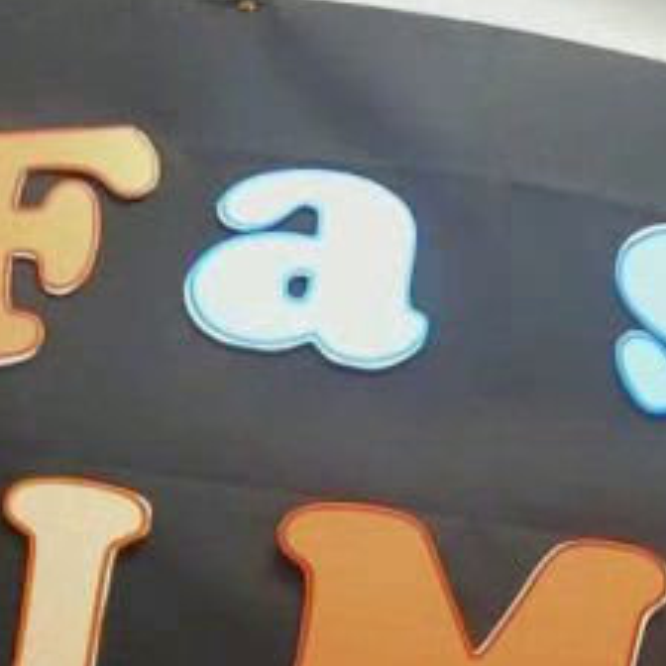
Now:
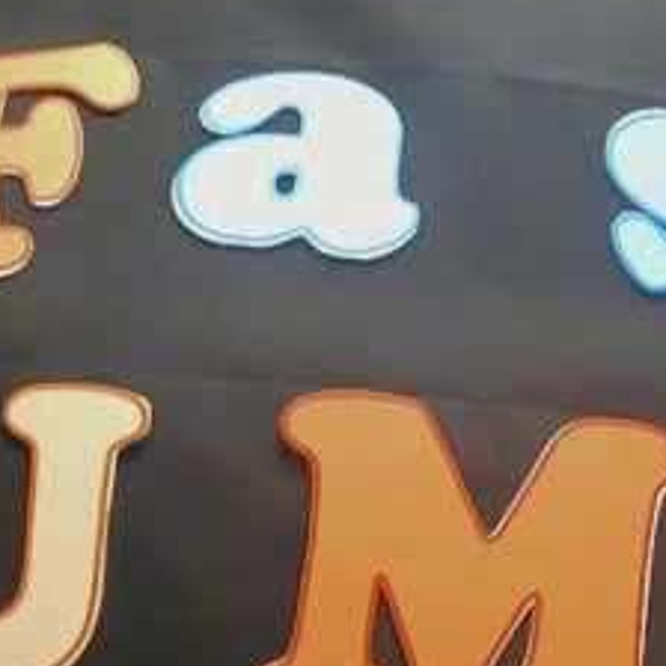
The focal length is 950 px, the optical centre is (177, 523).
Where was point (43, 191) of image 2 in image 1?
[56, 278]
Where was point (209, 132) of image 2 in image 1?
[226, 227]
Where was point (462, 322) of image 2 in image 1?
[462, 437]
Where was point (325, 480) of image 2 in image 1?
[318, 590]
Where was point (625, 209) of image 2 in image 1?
[631, 327]
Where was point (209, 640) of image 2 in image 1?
out of view
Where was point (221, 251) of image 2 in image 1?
[229, 352]
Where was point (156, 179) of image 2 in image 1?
[169, 274]
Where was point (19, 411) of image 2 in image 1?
[19, 502]
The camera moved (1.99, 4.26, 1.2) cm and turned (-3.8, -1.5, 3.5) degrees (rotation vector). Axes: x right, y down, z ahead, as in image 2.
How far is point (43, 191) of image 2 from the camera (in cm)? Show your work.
Same point in image 1: (56, 278)
Lens distortion: too large to triangulate
Depth by eye ≈ 91.9 cm
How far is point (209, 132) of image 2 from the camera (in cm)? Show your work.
Same point in image 1: (226, 227)
Lens distortion: too large to triangulate
Depth by eye ≈ 90.9 cm
